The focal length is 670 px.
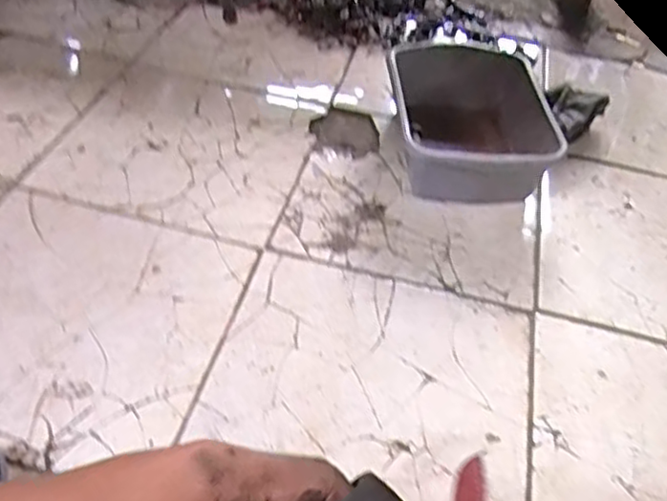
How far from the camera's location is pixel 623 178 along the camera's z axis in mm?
1186

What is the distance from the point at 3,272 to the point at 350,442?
508 mm

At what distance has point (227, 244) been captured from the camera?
1.012 metres

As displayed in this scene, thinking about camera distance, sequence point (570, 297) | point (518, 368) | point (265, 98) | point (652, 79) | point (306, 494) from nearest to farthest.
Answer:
point (306, 494) < point (518, 368) < point (570, 297) < point (265, 98) < point (652, 79)

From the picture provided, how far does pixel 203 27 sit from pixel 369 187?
1.863 ft

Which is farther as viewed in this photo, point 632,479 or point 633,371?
point 633,371

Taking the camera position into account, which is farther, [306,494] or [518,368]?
[518,368]

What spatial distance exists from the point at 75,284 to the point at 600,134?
957mm

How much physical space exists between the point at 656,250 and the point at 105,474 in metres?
1.041

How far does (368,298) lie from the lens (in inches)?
37.61

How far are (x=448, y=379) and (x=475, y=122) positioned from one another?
55.8 cm

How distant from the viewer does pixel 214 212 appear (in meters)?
1.055

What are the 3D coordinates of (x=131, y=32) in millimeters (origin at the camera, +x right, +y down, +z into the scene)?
(-415, -448, 1381)

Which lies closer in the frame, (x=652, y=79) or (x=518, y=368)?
(x=518, y=368)

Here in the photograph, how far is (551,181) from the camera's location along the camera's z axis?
45.67 inches

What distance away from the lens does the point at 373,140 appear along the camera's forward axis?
3.999ft

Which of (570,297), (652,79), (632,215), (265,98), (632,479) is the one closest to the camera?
(632,479)

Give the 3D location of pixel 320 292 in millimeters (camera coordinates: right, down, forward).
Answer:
(-18, 59, 955)

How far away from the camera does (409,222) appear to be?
3.506 feet

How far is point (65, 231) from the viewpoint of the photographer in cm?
98.0

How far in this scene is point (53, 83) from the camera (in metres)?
1.237

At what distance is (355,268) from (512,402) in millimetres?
298

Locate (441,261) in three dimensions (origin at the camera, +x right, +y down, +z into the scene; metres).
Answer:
(0.162, 0.017, 1.013)
